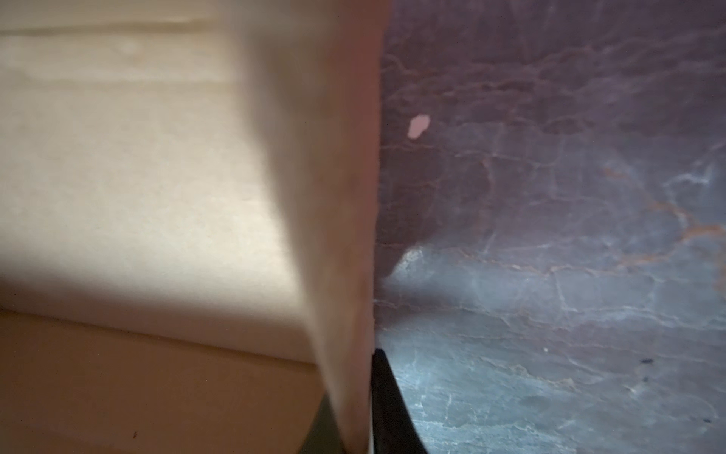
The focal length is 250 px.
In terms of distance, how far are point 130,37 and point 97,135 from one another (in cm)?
3.7

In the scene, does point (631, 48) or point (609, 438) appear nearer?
point (631, 48)

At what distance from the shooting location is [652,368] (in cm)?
11.1

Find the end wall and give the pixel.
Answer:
(337, 236)

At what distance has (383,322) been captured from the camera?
124mm

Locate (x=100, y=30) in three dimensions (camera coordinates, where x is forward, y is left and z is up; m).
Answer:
(0.066, 0.067, 0.046)

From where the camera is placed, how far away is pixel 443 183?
0.282 ft

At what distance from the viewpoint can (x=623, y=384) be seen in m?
0.119

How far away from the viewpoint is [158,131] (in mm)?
80

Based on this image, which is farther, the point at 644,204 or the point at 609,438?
the point at 609,438

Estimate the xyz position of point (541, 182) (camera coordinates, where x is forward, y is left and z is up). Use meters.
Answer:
(0.081, -0.058, 0.011)

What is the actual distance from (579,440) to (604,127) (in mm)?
172

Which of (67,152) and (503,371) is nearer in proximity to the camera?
(67,152)

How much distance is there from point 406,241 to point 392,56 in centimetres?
5.9

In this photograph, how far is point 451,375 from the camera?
5.36 inches

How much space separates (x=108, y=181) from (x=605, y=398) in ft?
0.779

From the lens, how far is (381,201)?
0.304 feet

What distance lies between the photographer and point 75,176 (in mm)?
95
